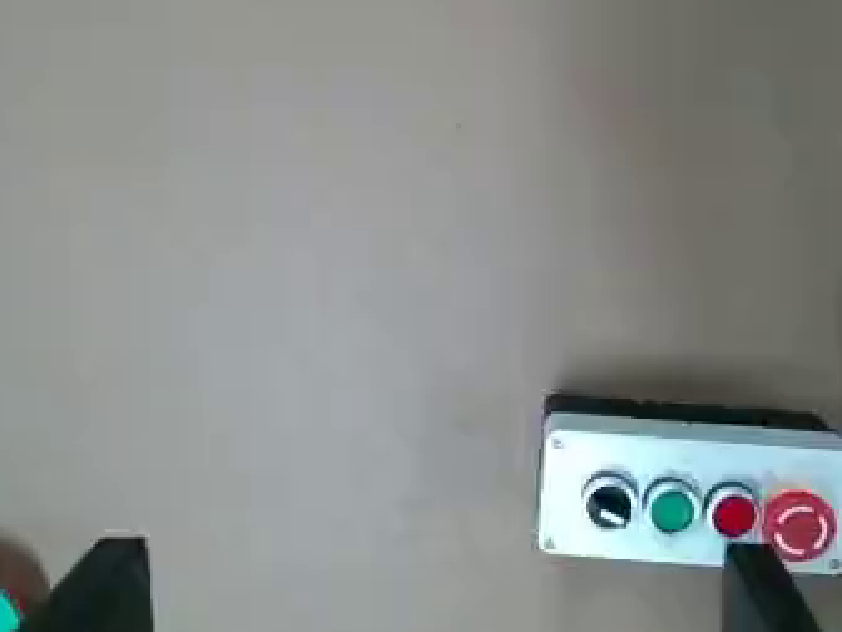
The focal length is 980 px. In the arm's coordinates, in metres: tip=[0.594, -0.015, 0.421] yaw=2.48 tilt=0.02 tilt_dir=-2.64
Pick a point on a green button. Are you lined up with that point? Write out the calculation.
Green button: at (672, 510)
Going straight down, the gripper lands at: (488, 248)
Gap right in the image ≈ 0.099 m
Gap up in the image ≈ -0.132 m
Image right, in the arm's axes = (cos(yaw), sin(yaw)) = (cos(2.48), sin(2.48)) = (-0.789, 0.614)
Image up, in the arm's axes = (-sin(yaw), cos(yaw)) = (-0.614, -0.789)
Move = gap right × image right + gap up × image up = 0.099 × (-0.789, 0.614) + (-0.132) × (-0.614, -0.789) = (0.003, 0.165) m
Target = tip + move = (0.594, -0.015) + (0.003, 0.165) = (0.597, 0.150) m
Distance to move = √(0.003² + 0.165²) = 0.165 m
Lined up (within 0.02 m)? 0.165 ≥ 0.02, so no
